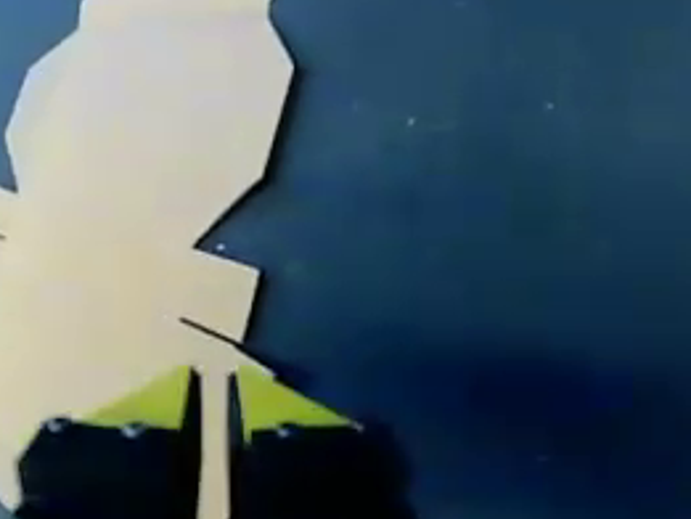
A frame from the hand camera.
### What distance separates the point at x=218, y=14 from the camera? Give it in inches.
12

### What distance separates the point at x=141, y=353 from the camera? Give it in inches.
11

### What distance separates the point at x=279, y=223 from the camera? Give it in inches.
10

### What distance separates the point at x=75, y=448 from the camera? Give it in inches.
3

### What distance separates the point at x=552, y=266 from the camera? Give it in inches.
8

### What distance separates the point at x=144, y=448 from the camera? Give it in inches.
3

